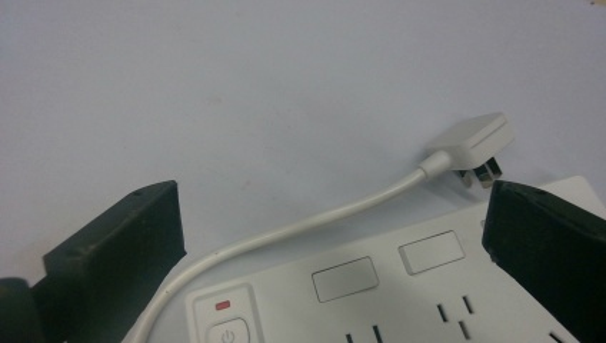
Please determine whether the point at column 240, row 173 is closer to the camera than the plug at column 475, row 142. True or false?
false

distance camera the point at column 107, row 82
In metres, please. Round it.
0.23 m

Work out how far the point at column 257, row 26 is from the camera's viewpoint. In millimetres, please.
239 mm

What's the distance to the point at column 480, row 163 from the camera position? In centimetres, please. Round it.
16 cm

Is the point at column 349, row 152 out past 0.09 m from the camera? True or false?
true

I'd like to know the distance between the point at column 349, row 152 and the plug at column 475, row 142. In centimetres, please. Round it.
7 cm

